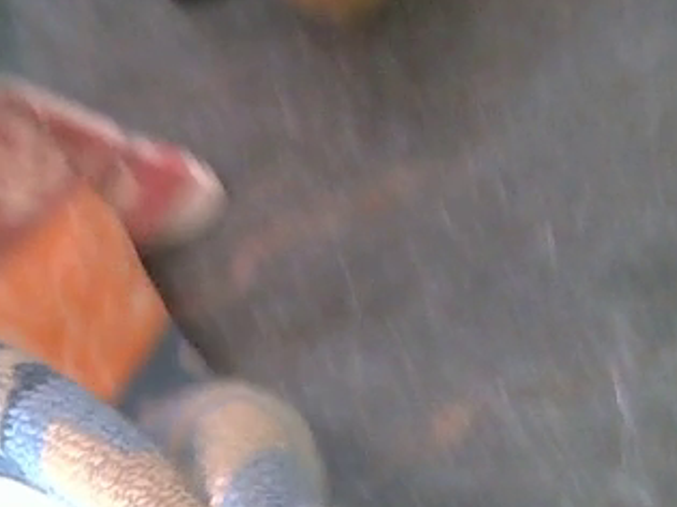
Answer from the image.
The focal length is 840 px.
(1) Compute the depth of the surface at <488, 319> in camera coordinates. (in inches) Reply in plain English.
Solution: Along the camera's viewing axis, the surface at <488, 319> is 12.7 in out.
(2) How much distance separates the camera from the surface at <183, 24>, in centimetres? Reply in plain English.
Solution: From the lens, the surface at <183, 24> is about 42.1 cm away.
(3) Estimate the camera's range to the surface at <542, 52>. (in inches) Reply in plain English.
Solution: Measured from the camera, the surface at <542, 52> is 14.0 in away.
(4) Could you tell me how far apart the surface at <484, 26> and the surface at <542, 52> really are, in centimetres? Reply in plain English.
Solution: A straight line from the surface at <484, 26> to the surface at <542, 52> would be 2.9 cm long.
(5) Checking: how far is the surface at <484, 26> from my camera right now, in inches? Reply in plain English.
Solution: The range from the camera to the surface at <484, 26> is 14.5 in.
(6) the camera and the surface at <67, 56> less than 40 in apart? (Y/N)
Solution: Y.
